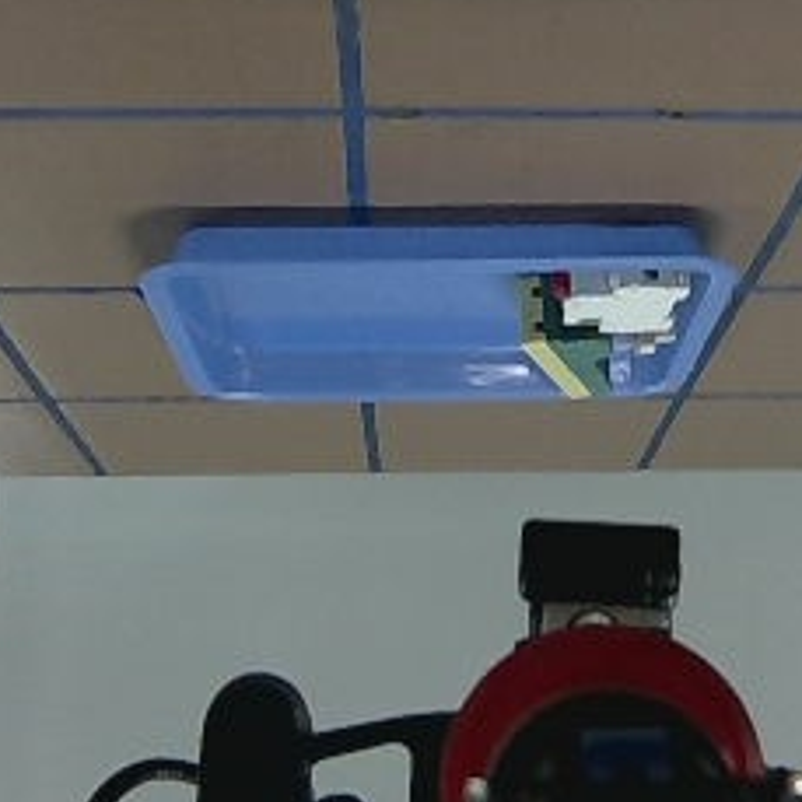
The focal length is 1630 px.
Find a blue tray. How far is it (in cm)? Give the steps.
Pixel: (390, 313)
Edges: (155, 313), (719, 313)
Size in the image = 719 - 155 = 564 px
Real size ~ 33.1 cm
Depth = focal length * real size / size in the image = 1630 * 33.1 / 564 = 95.7 cm
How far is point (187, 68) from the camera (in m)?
0.722
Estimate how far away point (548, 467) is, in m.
1.438
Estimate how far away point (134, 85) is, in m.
0.739
